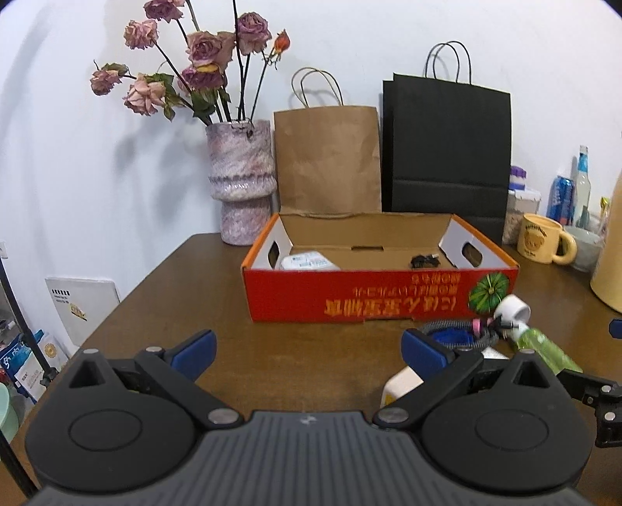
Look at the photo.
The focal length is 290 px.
(1) Is the camera closer to point [365, 397] than to point [457, 185]? True or false?
Solution: true
(2) Looking at this photo, what's the depth of point [72, 165]?
Solution: The camera is 609 mm from point [72, 165].
(3) Point [444, 341]: less than 500 mm from camera? True or false?
Solution: true
(4) Distance, point [353, 317] to point [444, 341]?
Solution: About 108 mm, straight-line.
